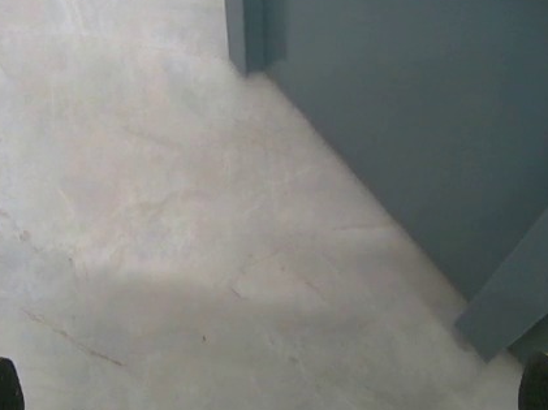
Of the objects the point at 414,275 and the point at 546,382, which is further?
the point at 414,275

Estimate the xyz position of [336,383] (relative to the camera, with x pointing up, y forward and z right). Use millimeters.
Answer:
(-51, 149, 18)

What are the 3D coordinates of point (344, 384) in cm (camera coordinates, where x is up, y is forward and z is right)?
(-5.2, 14.9, 2.0)

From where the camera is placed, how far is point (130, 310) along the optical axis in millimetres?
161

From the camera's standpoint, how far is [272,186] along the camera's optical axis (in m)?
0.187

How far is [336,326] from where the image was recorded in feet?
0.520

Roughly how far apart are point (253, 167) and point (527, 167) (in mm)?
104

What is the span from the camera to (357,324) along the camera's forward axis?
0.159 metres

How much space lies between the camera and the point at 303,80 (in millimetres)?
186

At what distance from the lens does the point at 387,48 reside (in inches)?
5.24

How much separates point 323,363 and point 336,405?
1.2 cm

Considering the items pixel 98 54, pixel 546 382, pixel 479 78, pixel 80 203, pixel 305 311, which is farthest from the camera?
pixel 98 54

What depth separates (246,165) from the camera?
0.631ft

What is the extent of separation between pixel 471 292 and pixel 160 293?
9.7 cm

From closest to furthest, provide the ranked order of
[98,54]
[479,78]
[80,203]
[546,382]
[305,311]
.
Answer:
[546,382] < [479,78] < [305,311] < [80,203] < [98,54]

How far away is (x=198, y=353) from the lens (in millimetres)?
154

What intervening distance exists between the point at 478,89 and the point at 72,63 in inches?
7.07

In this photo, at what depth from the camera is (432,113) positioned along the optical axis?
0.129 m

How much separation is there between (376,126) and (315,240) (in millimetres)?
44

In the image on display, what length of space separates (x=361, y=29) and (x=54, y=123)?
0.131 meters

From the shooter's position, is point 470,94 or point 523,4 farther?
point 470,94

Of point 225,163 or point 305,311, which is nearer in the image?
point 305,311

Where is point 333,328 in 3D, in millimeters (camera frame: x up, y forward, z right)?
(-38, 158, 18)
